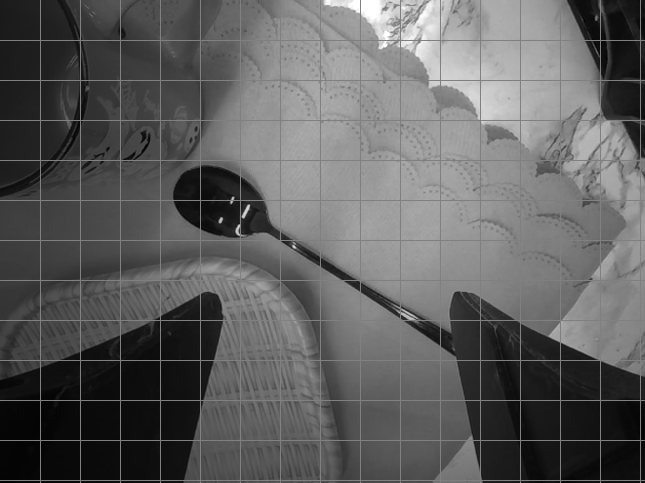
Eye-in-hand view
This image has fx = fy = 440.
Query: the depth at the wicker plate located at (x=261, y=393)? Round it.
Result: 0.29m
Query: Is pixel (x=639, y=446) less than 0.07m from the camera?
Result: Yes
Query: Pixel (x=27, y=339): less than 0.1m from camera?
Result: No
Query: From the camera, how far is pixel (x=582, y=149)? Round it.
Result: 0.25m
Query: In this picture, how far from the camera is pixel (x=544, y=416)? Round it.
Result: 0.08m
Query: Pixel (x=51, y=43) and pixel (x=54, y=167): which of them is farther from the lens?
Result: Pixel (x=51, y=43)
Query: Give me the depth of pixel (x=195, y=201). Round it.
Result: 0.25m
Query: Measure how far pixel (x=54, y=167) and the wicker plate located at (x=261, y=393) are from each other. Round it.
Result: 0.19m
